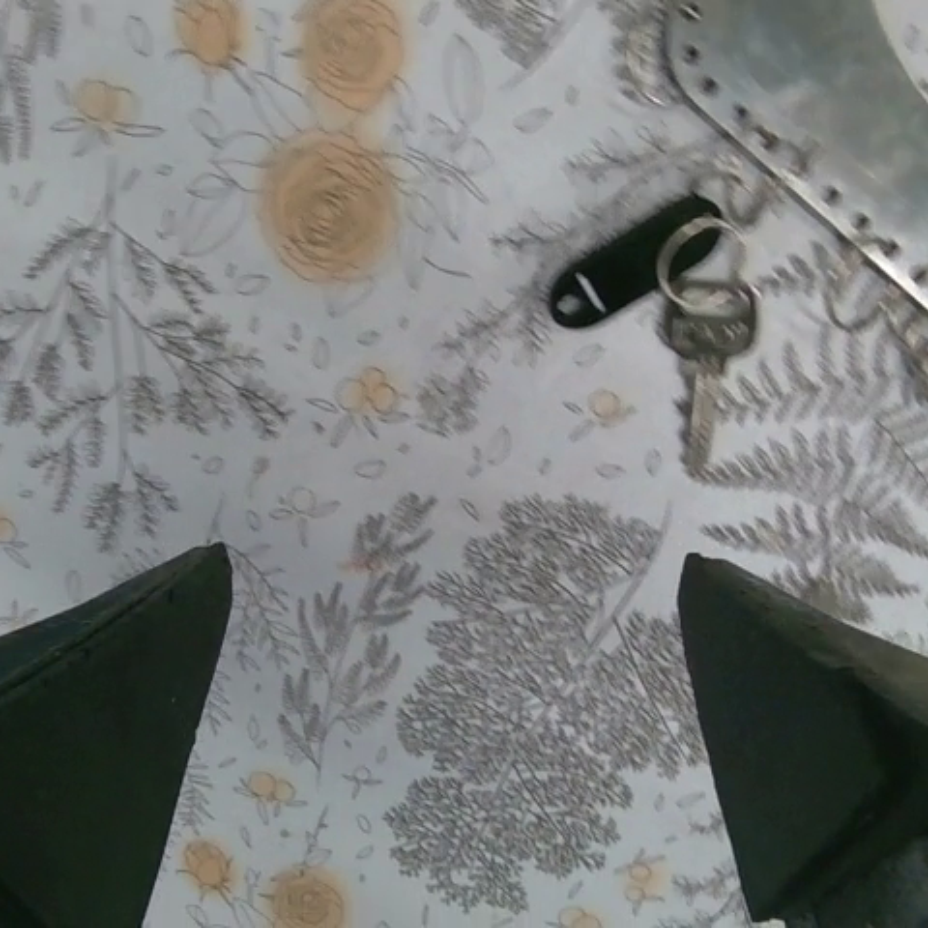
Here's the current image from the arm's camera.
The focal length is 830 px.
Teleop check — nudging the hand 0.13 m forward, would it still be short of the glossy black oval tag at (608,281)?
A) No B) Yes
A
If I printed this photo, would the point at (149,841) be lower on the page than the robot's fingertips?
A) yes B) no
A
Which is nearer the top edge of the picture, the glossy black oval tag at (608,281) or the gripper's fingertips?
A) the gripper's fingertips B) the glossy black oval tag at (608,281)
B
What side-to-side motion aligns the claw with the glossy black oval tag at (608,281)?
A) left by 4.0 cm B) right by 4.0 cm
B
